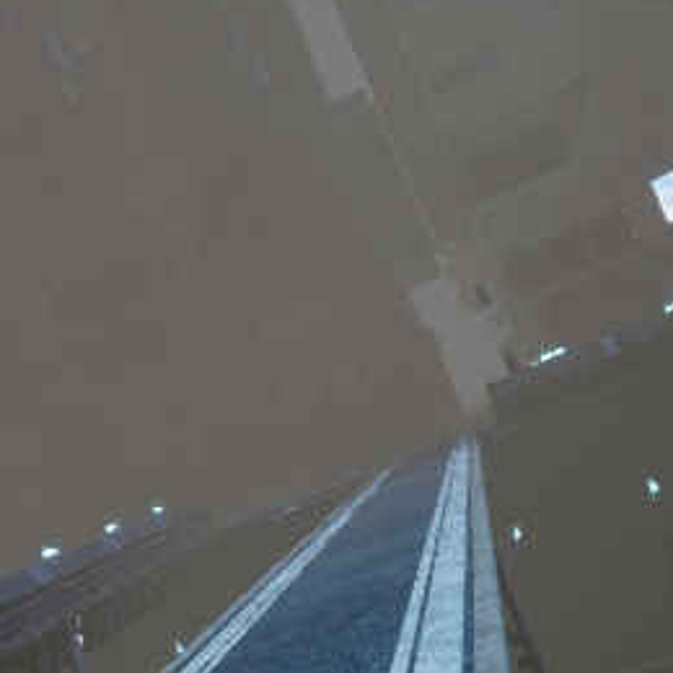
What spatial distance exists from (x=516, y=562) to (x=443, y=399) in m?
18.9

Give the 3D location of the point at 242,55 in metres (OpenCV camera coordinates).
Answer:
(-6.51, -18.19, 55.80)

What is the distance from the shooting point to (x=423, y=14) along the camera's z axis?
56254 millimetres

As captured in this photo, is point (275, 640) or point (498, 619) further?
point (275, 640)

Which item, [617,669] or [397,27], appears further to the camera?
[397,27]

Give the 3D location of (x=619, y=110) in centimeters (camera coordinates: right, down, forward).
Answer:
(1687, -1347, 5402)

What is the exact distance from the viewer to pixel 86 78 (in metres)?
59.7

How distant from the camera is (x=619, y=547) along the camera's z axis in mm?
37827

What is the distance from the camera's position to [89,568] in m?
30.5

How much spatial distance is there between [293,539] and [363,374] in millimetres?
16482

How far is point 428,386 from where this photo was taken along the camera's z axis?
54.5 metres

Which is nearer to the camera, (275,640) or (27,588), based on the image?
(275,640)

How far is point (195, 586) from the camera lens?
133ft

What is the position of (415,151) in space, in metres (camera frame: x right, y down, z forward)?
(5.04, -12.35, 58.79)

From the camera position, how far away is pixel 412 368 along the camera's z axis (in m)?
54.7

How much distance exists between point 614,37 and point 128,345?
35.8 metres

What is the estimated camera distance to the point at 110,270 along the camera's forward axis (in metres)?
55.0

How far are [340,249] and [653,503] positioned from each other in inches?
1039

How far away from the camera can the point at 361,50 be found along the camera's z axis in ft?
196

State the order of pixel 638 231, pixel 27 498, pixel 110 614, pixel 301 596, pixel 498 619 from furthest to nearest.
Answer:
pixel 27 498, pixel 638 231, pixel 110 614, pixel 301 596, pixel 498 619

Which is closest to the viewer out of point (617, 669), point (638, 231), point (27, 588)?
point (27, 588)

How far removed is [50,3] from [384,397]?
37.0m

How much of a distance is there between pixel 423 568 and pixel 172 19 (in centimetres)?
5162
